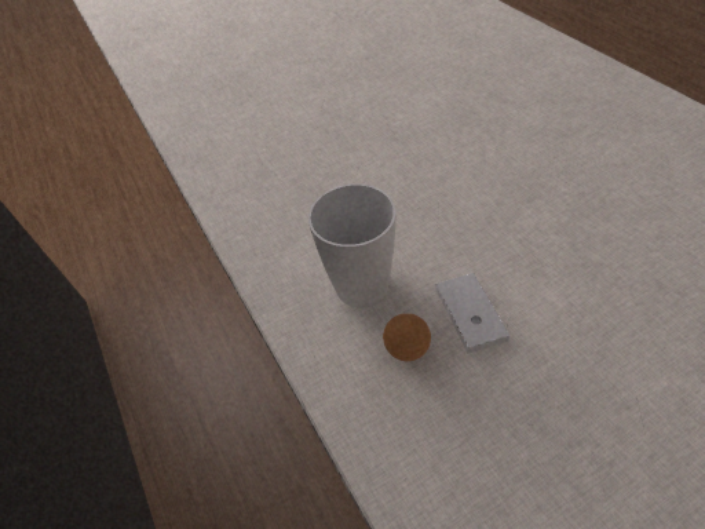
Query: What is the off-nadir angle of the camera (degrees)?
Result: 40
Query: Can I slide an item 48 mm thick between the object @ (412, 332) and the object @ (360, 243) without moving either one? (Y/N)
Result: N
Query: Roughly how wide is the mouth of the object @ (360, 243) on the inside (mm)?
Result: 67
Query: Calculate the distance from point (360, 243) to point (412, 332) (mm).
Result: 114
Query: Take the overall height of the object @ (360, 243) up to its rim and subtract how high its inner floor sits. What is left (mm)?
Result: 94
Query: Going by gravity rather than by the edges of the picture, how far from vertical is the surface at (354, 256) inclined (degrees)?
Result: 3
